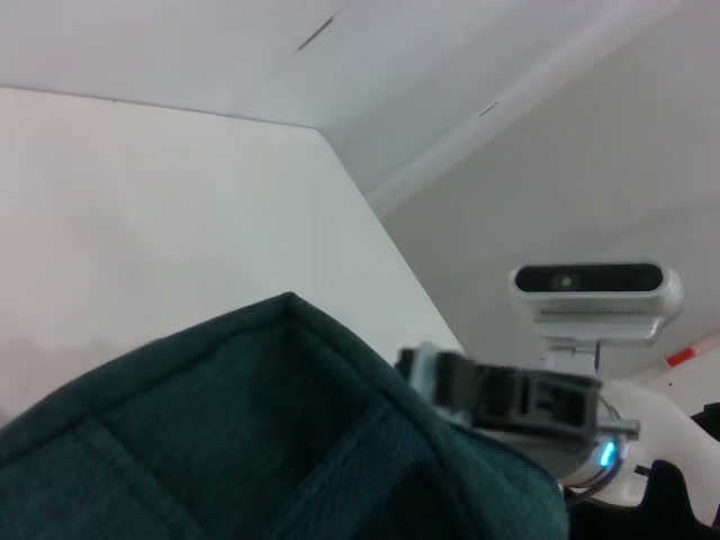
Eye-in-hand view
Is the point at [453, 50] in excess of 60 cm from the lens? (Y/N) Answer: Y
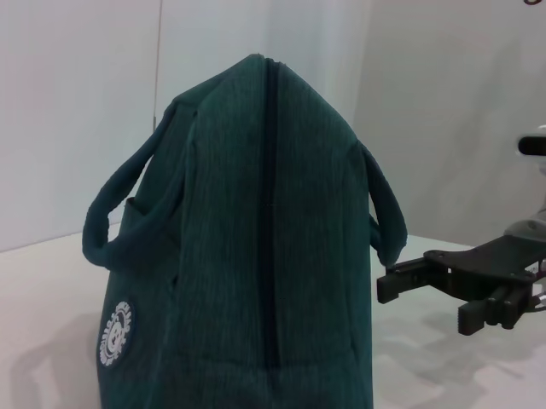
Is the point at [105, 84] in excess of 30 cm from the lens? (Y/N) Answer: Y
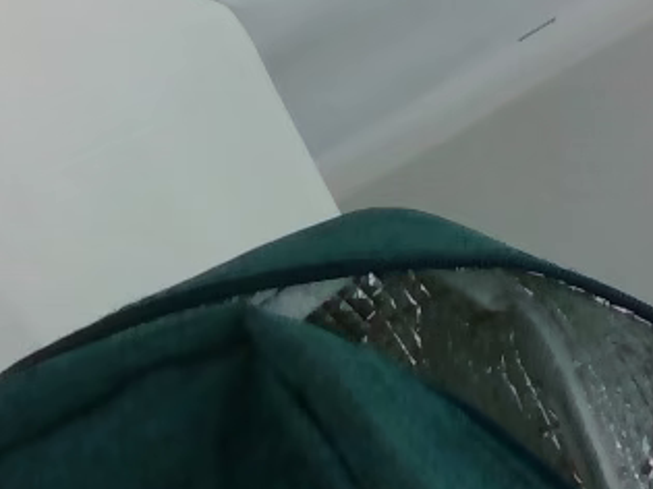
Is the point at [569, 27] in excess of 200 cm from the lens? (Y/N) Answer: N
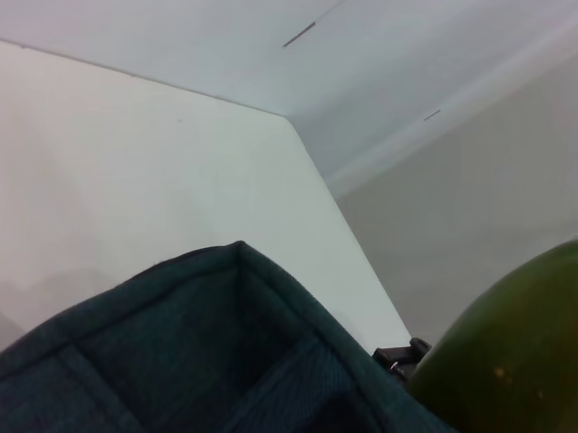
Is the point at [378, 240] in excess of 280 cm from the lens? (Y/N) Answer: N
